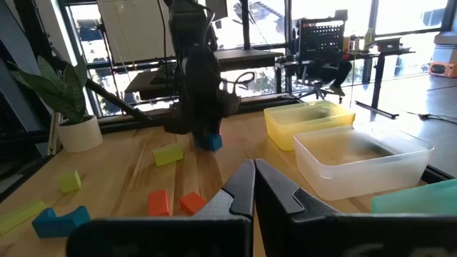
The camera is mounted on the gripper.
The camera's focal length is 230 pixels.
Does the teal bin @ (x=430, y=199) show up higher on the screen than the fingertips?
No.
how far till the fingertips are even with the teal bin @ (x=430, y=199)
Approximately 12.9 centimetres.
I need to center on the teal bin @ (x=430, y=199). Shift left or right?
Right, judging by the image.
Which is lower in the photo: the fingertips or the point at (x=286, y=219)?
The point at (x=286, y=219) is lower in the photo.
